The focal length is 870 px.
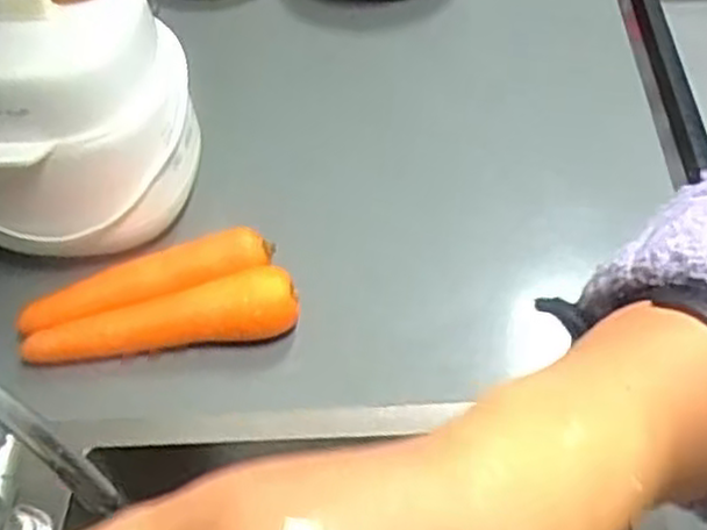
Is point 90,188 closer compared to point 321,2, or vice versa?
point 90,188

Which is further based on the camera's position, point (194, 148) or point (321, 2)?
point (321, 2)

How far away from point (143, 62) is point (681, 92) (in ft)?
1.90

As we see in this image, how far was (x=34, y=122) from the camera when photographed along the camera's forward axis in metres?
0.64

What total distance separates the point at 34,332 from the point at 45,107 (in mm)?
173

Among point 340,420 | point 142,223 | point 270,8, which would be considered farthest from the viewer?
point 270,8

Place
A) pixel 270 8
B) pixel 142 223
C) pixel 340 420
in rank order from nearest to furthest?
1. pixel 340 420
2. pixel 142 223
3. pixel 270 8

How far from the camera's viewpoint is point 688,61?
2.35m

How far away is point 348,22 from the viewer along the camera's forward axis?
3.196 ft

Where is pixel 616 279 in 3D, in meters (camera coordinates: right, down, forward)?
(0.097, 0.005, 0.312)

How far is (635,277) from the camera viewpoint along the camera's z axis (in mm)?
305

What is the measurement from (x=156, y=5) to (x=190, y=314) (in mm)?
486

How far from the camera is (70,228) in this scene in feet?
2.35

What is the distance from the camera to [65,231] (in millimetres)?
720

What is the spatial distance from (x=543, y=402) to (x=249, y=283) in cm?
43.6

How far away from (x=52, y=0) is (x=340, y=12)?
1.296ft

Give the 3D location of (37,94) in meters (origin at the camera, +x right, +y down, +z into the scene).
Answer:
(-0.218, -0.120, 0.626)

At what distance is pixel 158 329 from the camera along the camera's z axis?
0.66 meters

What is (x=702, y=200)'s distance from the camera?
31.4 cm

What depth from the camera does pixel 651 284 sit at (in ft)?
0.98

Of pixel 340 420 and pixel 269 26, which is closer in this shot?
pixel 340 420

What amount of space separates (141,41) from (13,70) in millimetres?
111

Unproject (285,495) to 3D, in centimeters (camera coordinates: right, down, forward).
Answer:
(-1.4, 5.0, 19.4)
